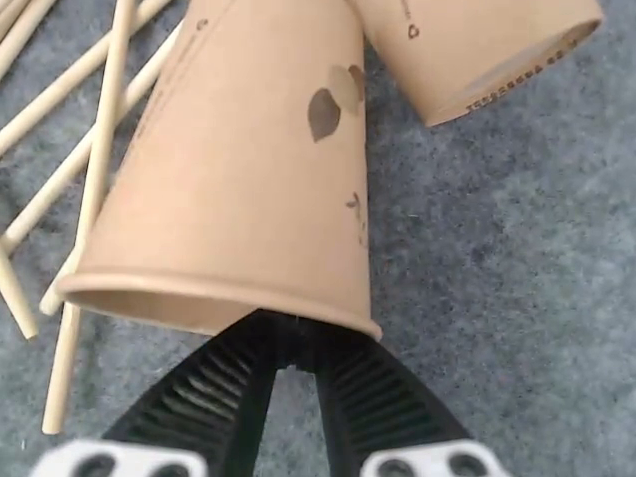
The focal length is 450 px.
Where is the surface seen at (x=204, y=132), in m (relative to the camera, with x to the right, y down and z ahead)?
(-0.023, -0.022, 0.094)

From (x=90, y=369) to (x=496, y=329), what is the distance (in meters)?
0.133

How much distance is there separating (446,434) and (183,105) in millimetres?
85

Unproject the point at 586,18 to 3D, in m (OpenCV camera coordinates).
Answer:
(0.066, -0.054, 0.109)

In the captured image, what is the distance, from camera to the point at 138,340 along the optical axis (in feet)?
0.494

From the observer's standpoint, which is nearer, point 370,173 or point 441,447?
point 441,447

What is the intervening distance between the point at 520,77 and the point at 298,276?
108 millimetres

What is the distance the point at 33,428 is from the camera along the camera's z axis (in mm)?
147

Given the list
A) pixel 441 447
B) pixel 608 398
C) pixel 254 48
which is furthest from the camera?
pixel 608 398

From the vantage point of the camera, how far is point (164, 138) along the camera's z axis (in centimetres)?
9.6

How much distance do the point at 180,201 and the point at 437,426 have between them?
0.214 ft

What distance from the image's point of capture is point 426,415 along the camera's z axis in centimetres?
8.7

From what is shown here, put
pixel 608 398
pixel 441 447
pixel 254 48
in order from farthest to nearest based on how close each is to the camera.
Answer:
pixel 608 398
pixel 254 48
pixel 441 447

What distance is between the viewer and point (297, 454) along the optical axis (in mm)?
143

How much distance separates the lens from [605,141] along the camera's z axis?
15.7 cm

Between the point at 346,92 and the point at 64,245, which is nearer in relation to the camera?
the point at 346,92

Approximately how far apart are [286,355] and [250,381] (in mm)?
22

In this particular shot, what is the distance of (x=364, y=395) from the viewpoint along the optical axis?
0.304 ft

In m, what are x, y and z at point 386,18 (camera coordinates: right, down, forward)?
(0.019, -0.060, 0.123)

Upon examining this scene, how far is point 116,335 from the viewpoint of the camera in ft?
0.495

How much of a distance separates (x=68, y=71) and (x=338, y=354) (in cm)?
13.8

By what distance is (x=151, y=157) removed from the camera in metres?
0.096
